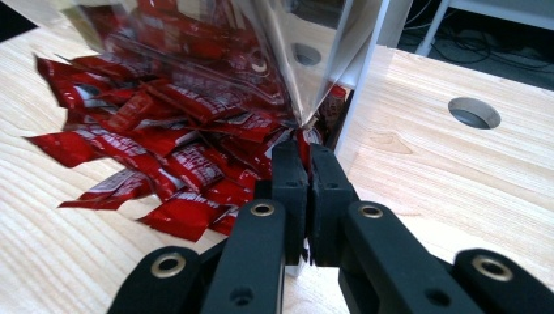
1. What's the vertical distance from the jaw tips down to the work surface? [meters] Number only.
0.101
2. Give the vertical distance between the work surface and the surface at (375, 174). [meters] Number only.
0.000
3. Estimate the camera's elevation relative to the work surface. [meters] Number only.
0.191
